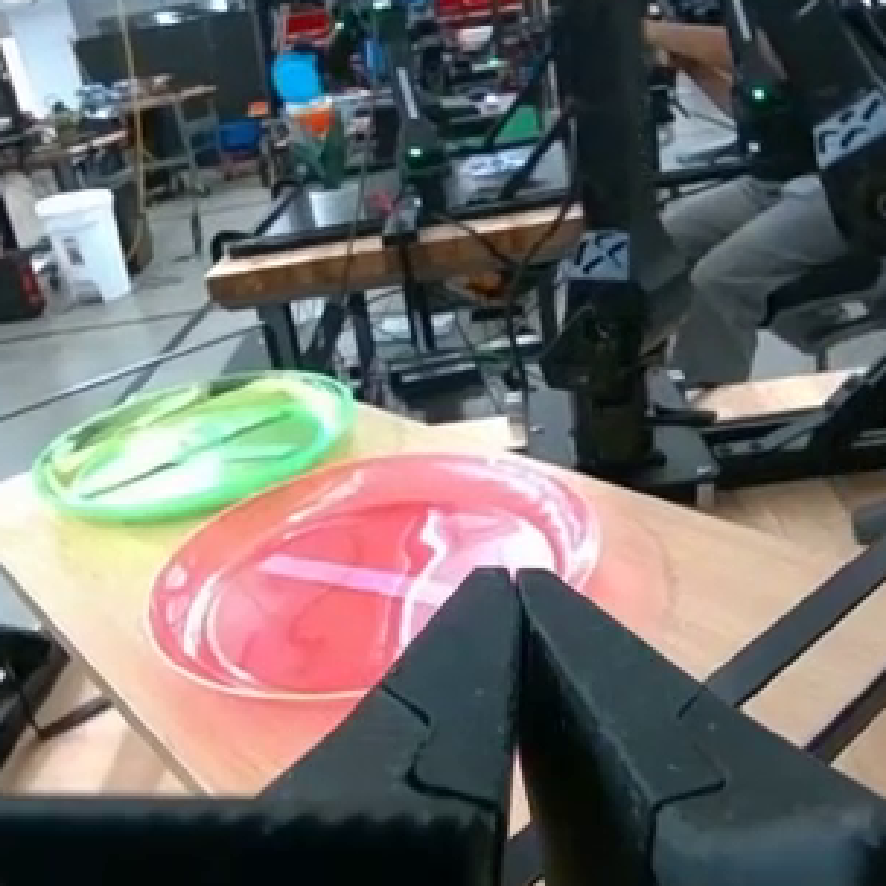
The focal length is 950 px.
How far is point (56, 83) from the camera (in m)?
4.740
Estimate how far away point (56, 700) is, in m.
0.550
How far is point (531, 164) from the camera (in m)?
1.699
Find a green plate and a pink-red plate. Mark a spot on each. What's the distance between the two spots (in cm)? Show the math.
Green plate: at (190, 444), depth: about 46.7 cm
Pink-red plate: at (307, 581), depth: about 33.6 cm
Gap in the image plane: about 9.0 cm
Depth gap = 46.7 - 33.6 = 13.1 cm
Distance = sqrt(gap in the image plane^2 + depth gap^2) = sqrt(9.0^2 + 13.1^2) = 15.9 cm
